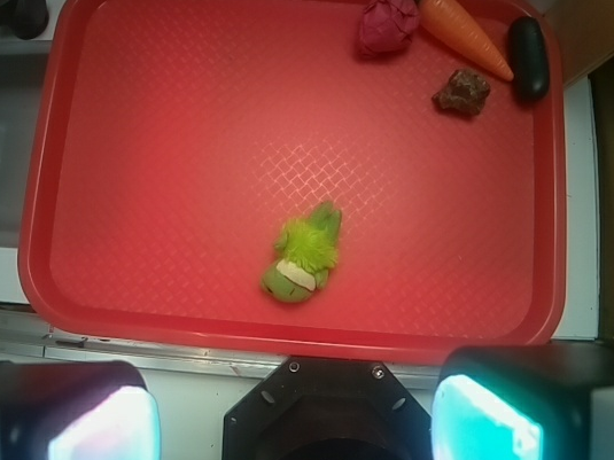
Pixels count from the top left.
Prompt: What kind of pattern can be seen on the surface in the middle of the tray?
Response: It has a fine crisscross, diamond-like texture.

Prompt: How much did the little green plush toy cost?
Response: Can't tell from the photo.

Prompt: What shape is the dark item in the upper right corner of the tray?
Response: It is a long, rounded shape, like a small cucumber.

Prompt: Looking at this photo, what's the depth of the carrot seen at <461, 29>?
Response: Around 30.2 cm.

